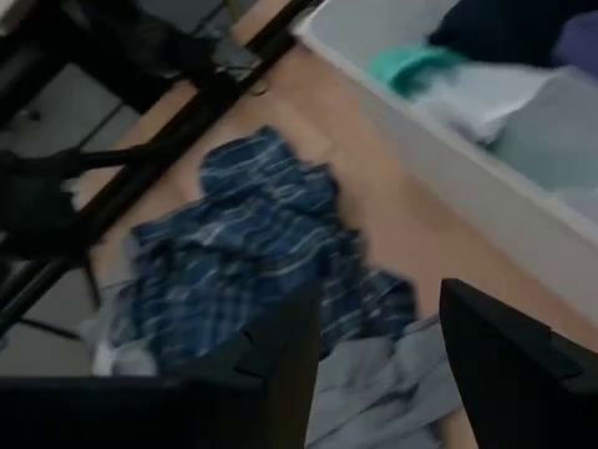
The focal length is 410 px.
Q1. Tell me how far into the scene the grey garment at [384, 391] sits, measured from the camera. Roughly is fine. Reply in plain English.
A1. Looks like 347 mm.

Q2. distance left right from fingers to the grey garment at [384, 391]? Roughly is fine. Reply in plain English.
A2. That's 25 mm to the right.

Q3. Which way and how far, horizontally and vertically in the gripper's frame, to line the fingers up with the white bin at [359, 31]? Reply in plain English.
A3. Go 3 mm to the right and 90 mm up.

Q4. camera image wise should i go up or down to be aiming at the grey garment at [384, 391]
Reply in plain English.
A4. Down.

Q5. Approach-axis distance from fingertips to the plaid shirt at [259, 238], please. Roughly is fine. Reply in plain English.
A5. About 308 mm along the axis.

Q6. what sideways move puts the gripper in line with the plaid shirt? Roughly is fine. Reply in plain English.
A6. Around 101 mm to the left.

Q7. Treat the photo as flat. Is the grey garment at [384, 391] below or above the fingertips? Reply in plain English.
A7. The grey garment at [384, 391] appears below the fingertips in the photo.

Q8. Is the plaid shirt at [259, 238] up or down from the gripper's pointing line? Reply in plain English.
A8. Move down.

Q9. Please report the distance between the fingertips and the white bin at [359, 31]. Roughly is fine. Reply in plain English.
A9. The gap is 298 mm.

